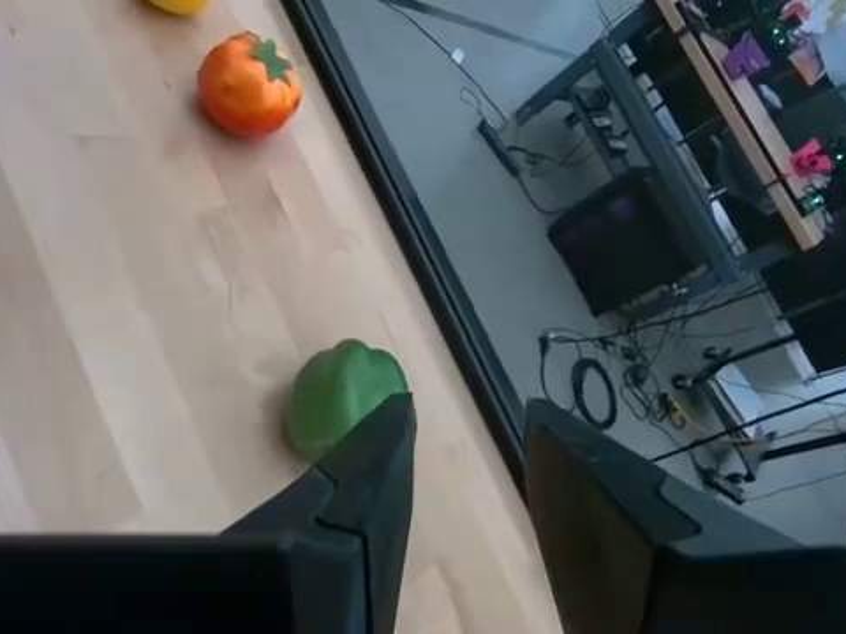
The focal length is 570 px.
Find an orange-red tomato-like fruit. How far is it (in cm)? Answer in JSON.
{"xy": [251, 90], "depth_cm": 43.6}
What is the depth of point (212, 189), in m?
0.44
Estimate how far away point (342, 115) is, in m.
0.58
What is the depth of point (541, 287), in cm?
237.1
